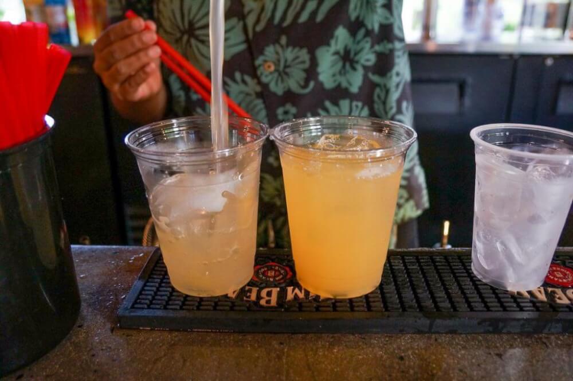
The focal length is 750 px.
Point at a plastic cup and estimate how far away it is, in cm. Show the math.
Pixel: (341, 199)
Edges: (338, 297), (345, 116)
Apparent size = √((345 − 338)² + (297 − 116)²) = 181 px
Physical size ≈ 11.8 cm
Distance = focal length × physical size ÷ apparent size = 750 × 11.8 ÷ 181 = 48.9 cm
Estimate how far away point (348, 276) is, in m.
0.497
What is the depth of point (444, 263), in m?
0.537
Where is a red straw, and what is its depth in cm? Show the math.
Pixel: (191, 71)
Edges: (125, 15), (251, 118)
Apparent size = √((251 − 125)² + (118 − 15)²) = 163 px
Physical size ≈ 13.1 cm
Distance = focal length × physical size ÷ apparent size = 750 × 13.1 ÷ 163 = 60.3 cm
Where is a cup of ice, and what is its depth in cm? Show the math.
Pixel: (203, 199)
Edges: (191, 117), (218, 294)
Apparent size = √((218 − 191)² + (294 − 117)²) = 179 px
Physical size ≈ 11.8 cm
Distance = focal length × physical size ÷ apparent size = 750 × 11.8 ÷ 179 = 49.4 cm
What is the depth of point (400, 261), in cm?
54.3
